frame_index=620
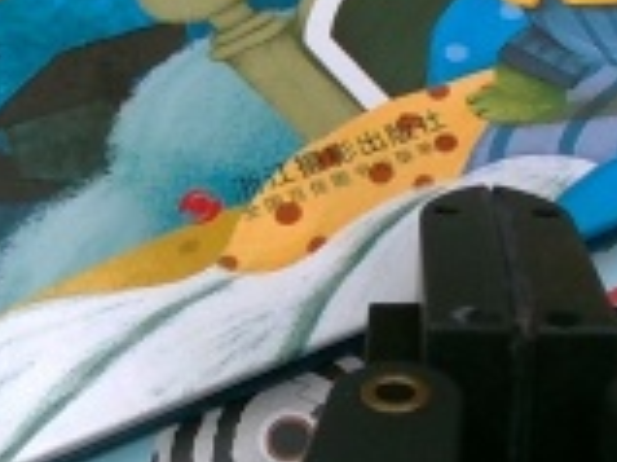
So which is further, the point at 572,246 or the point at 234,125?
the point at 234,125

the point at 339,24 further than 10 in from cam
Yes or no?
no

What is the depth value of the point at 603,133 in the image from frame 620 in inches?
~4.2 in

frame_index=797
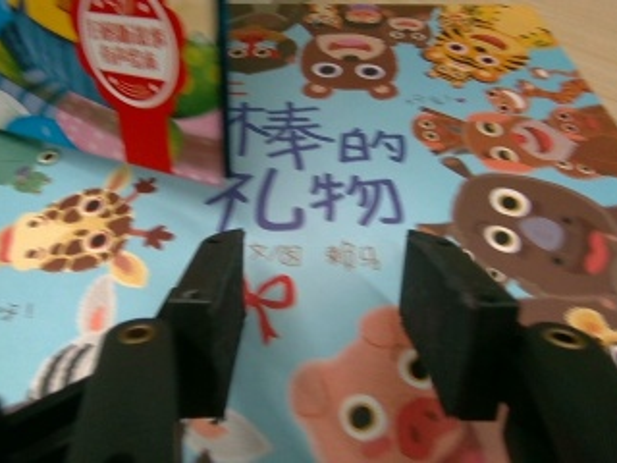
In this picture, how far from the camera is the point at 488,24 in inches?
~8.3 in

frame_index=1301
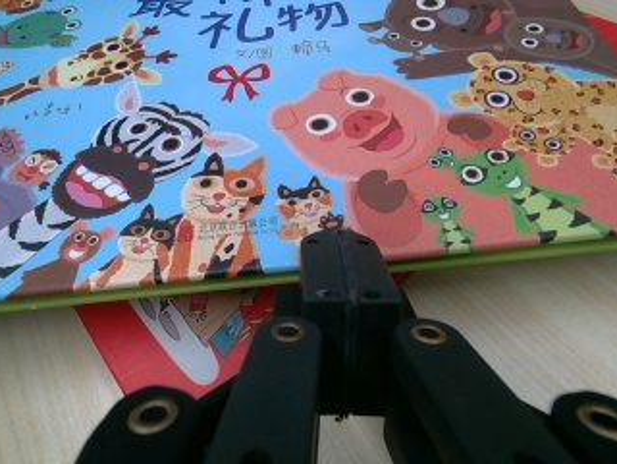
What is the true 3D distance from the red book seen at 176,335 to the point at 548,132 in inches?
~4.6 in

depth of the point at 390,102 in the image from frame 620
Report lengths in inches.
~4.3 in

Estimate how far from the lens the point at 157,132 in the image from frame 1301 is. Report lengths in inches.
~4.9 in

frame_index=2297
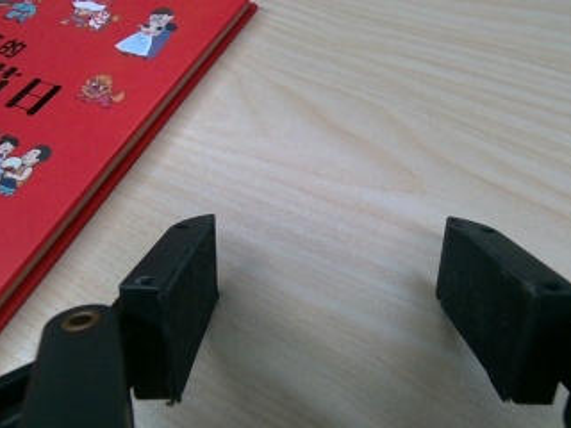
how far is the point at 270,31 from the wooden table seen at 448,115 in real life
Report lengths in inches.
~3.3 in

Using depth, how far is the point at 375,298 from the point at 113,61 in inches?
~4.8 in

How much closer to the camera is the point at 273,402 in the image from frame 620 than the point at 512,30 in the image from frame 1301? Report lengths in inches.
2.2 in

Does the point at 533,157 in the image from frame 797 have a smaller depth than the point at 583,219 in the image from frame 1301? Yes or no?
no

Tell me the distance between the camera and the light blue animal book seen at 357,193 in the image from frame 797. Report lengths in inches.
~5.4 in

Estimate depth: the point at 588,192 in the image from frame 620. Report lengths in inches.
~3.9 in

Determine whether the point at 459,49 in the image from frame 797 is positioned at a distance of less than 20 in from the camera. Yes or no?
yes

